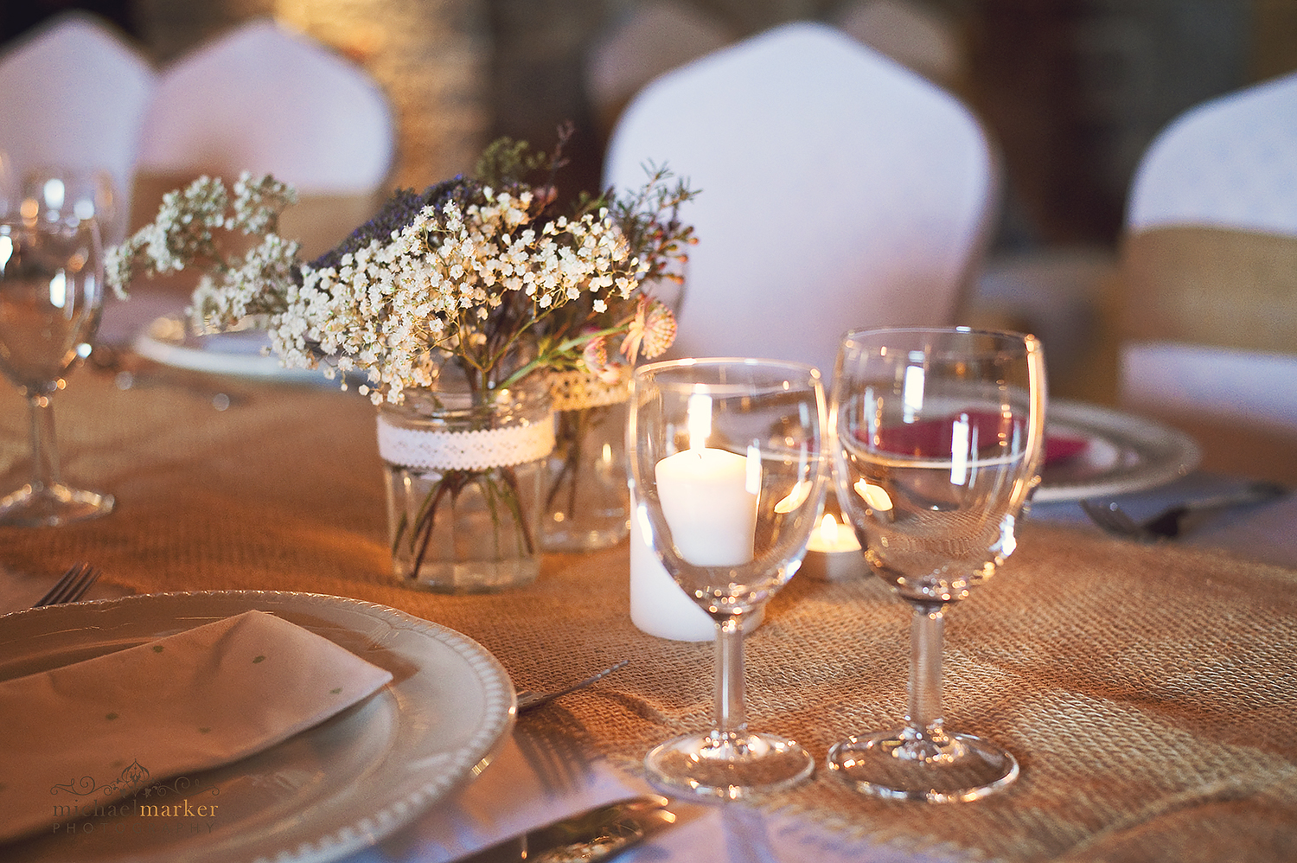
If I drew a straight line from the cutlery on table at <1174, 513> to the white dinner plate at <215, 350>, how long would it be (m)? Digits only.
0.84
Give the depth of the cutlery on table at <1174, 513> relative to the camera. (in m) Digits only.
1.12
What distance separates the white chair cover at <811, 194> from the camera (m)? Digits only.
1.78
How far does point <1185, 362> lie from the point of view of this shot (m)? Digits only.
1.77
